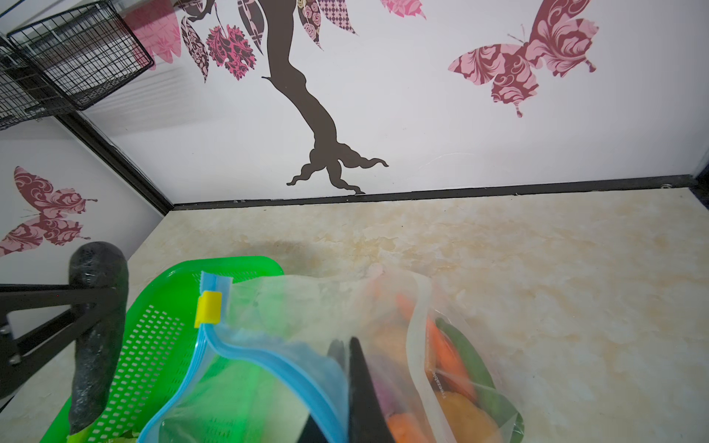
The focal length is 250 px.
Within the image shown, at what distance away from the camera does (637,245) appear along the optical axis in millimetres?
328

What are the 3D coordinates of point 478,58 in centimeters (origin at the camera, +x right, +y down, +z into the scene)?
(19.8, -20.9, 36.3)

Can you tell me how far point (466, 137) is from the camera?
44.2 cm

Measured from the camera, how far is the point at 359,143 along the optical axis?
0.501 metres

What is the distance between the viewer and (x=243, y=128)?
53.7 cm

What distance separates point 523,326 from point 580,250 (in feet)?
0.455

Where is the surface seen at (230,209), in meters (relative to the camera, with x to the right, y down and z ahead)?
(-0.302, -0.003, 0.661)

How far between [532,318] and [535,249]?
3.98 inches

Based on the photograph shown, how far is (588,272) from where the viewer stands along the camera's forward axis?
32.3 centimetres

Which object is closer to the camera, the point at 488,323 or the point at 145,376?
the point at 488,323

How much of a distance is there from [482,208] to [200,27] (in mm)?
556

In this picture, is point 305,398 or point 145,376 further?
point 145,376

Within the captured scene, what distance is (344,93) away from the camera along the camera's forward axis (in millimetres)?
441

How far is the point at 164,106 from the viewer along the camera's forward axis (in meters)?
0.538

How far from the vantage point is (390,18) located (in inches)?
13.82

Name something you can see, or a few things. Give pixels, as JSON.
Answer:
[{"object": "bag", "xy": [326, 295]}]

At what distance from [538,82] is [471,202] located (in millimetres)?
192

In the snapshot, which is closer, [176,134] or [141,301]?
[141,301]
